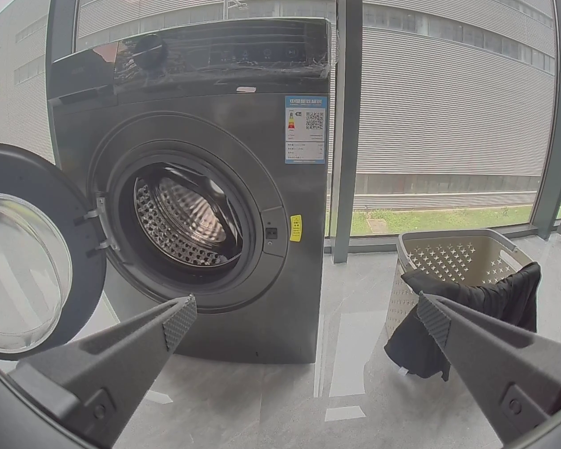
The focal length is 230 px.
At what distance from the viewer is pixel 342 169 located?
87.3 centimetres

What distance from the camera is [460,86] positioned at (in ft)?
2.537

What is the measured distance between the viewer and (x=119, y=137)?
363mm

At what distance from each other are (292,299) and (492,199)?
137.4 cm

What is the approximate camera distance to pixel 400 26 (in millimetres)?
674

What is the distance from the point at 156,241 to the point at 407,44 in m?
1.198

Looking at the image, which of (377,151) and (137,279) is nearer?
(137,279)

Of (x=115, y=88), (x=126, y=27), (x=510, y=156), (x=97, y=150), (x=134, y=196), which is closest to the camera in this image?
(x=115, y=88)

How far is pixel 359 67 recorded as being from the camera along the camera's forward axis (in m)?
0.685

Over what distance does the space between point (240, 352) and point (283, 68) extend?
68.6 cm

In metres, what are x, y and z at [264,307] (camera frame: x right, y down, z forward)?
(-0.037, 0.189, 0.524)

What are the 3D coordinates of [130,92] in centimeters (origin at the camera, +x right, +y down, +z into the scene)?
(-26.4, -21.3, 31.7)

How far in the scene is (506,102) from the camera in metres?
0.771

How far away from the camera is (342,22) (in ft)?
2.057

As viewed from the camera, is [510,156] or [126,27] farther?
[510,156]

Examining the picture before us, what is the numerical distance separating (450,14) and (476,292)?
46.01 inches

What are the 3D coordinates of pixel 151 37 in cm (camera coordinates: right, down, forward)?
(-22.2, -29.5, 27.6)

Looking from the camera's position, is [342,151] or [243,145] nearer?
[243,145]

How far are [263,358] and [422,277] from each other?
1.567 ft

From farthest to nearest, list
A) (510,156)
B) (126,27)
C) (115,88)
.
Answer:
1. (510,156)
2. (126,27)
3. (115,88)

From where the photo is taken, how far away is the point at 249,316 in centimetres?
54.2

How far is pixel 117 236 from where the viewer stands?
18.65 inches

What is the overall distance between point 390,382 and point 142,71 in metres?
0.924
